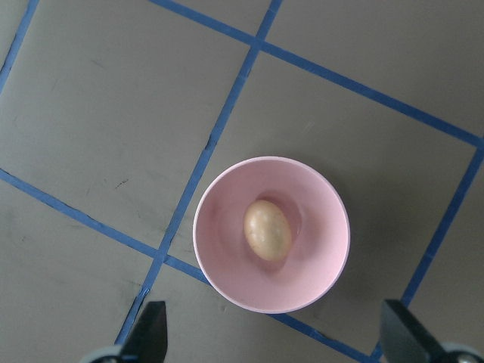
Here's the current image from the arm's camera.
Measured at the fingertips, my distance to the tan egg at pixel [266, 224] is 17 centimetres.
